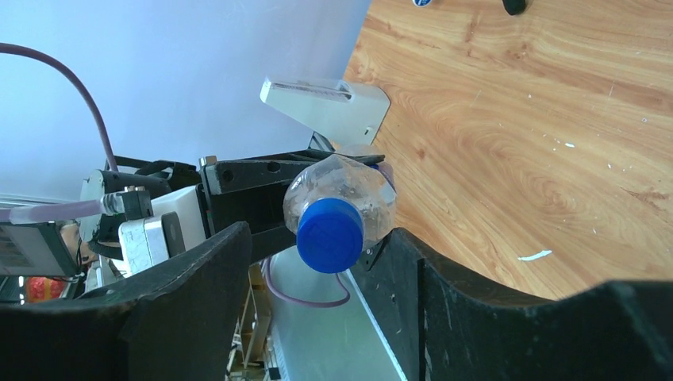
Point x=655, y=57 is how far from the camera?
10.2 in.
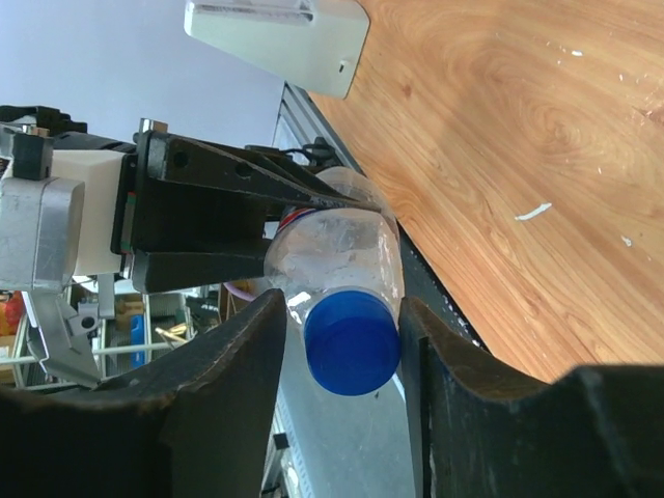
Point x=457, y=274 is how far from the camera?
15.1 in.
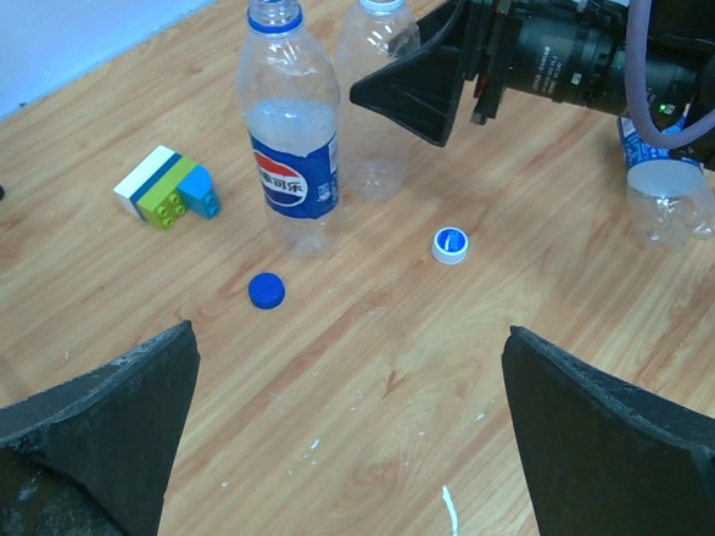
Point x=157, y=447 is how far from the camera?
4.6 in.
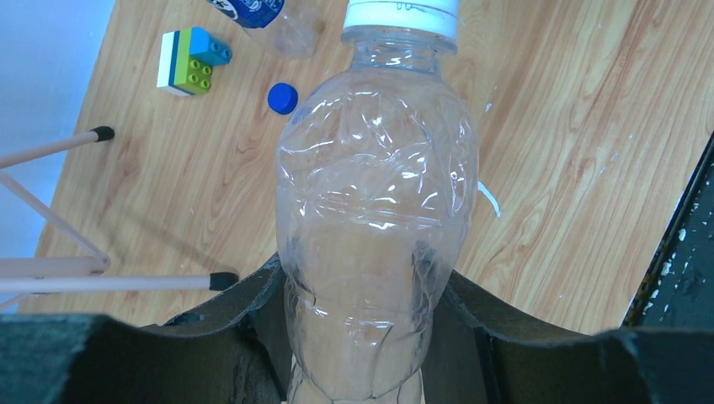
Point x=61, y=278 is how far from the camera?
11.8 in.
